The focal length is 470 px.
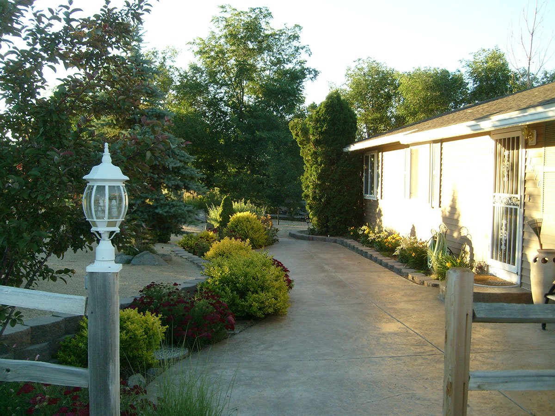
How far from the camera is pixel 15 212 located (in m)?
3.31

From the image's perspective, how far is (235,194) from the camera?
2355 cm

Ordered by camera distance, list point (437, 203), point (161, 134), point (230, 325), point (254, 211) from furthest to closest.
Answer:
point (254, 211) > point (437, 203) > point (230, 325) > point (161, 134)

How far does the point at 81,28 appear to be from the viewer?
353cm

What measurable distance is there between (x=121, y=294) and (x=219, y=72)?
2546cm

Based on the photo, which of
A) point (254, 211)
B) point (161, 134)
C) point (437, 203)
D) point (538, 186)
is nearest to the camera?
point (161, 134)

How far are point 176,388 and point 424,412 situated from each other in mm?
1934

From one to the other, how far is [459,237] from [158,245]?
7145mm

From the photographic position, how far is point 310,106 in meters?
31.1

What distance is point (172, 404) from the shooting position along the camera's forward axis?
9.49ft

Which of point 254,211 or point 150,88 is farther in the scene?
point 254,211

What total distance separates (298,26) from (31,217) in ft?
98.7

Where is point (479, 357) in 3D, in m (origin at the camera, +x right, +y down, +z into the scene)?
(2.06, 1.53, 4.74)

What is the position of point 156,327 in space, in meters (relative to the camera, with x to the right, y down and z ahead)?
(-1.13, 1.11, 4.32)

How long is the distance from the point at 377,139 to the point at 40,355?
9710 mm

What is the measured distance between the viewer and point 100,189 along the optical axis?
2.51 meters

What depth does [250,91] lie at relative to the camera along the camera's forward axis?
30.4 meters

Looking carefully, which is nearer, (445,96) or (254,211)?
(254,211)

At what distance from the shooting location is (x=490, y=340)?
532 cm

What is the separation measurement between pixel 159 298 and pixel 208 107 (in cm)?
2539

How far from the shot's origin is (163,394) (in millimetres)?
3008

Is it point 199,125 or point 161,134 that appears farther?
point 199,125

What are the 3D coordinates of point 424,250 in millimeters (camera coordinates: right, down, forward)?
(3024, 869, 9547)
